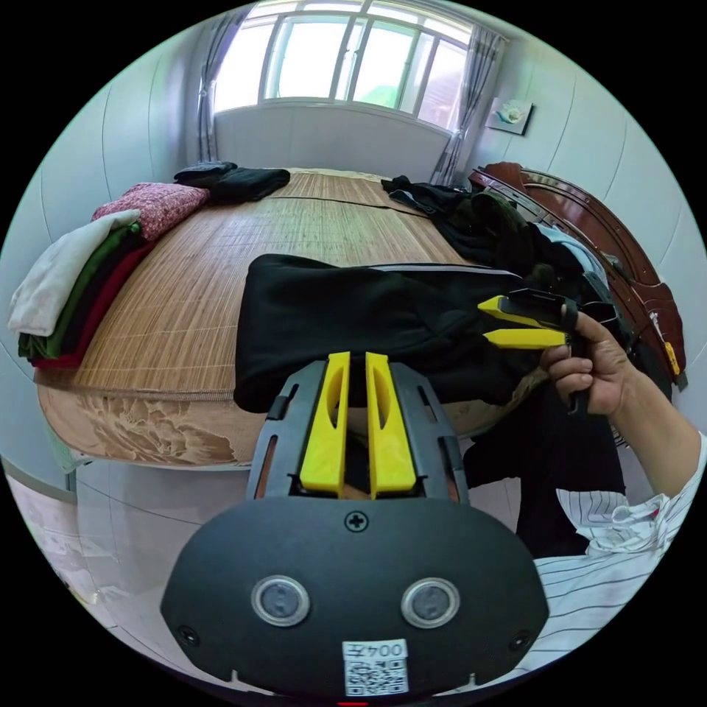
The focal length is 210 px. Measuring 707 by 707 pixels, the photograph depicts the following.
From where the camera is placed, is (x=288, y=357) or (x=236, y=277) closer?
(x=288, y=357)

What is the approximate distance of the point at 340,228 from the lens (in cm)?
71.0

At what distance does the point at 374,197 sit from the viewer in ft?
3.55

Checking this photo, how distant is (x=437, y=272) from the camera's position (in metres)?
0.54

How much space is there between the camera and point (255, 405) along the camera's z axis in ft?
0.92

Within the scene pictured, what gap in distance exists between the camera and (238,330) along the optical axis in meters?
0.30

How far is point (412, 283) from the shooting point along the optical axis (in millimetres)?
452

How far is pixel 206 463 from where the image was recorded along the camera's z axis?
36.6cm

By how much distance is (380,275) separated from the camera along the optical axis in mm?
425

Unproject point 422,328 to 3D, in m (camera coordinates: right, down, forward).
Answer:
(0.132, -0.069, 0.405)

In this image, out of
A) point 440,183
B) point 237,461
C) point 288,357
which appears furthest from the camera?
point 440,183

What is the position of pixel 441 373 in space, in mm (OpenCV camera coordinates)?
(153, 21, 358)

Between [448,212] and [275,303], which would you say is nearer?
[275,303]

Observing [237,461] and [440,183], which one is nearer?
[237,461]

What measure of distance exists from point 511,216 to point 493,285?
521 millimetres

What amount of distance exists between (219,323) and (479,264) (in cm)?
102.9

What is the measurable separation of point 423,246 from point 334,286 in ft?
1.99

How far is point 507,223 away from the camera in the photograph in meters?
0.70

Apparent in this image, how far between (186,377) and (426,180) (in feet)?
12.45

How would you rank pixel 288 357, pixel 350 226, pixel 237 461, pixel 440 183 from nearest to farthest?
1. pixel 288 357
2. pixel 237 461
3. pixel 350 226
4. pixel 440 183

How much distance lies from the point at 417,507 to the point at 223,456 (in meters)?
0.46

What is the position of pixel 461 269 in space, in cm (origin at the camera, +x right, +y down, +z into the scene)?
(33.4, -29.5, 57.9)

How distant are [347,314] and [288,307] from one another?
105mm
